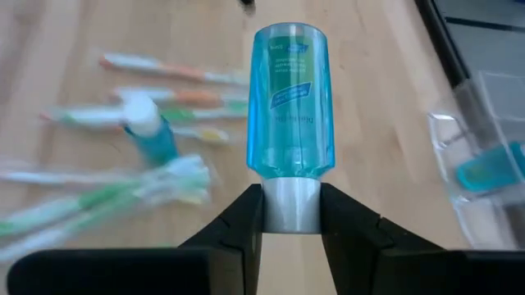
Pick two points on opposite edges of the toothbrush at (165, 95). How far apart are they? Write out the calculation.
True size ≈ 13.0 cm
Edges: (113, 91), (235, 101)
Size in pixels = √((235 − 113)² + (101 − 91)²) = 122 px
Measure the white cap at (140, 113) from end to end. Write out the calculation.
True size ≈ 2.9 cm
Edges: (133, 96), (149, 135)
Size in pixels = √((149 − 133)² + (135 − 96)²) = 42 px
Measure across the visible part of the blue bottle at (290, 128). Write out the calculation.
True size ≈ 3.4 cm
Edges: (248, 128), (332, 128)
Size in pixels = 332 − 248 = 84 px
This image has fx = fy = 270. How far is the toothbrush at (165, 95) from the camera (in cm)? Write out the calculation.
Depth = focal length × true size / size in pixels = 270 × 13.0 / 122 = 28.8 cm
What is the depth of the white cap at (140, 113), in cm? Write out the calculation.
Depth = focal length × true size / size in pixels = 270 × 2.9 / 42 = 18.6 cm
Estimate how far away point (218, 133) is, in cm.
27.4
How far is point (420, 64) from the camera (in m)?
0.389
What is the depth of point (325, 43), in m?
0.118
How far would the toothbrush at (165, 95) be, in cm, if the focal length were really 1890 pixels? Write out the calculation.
Depth = focal length × true size / size in pixels = 1890 × 13.0 / 122 = 201.4 cm
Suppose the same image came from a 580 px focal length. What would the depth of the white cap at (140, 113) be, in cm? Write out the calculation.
Depth = focal length × true size / size in pixels = 580 × 2.9 / 42 = 40.0 cm
